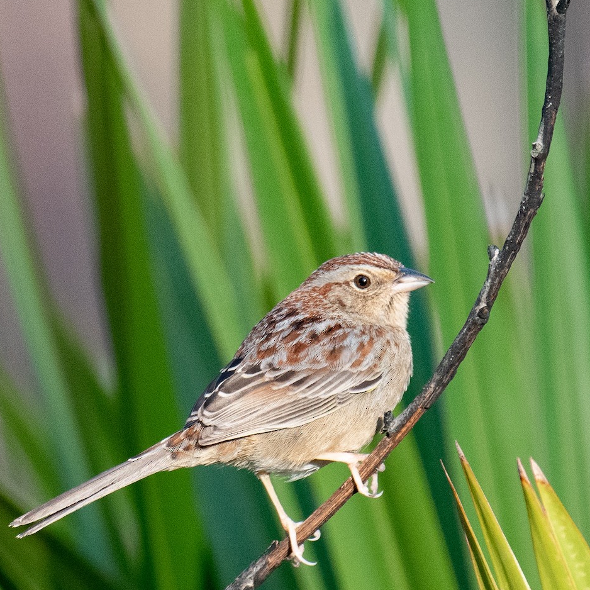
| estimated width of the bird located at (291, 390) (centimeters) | 6 |
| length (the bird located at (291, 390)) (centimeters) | 14 |
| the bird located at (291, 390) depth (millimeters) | 369 |
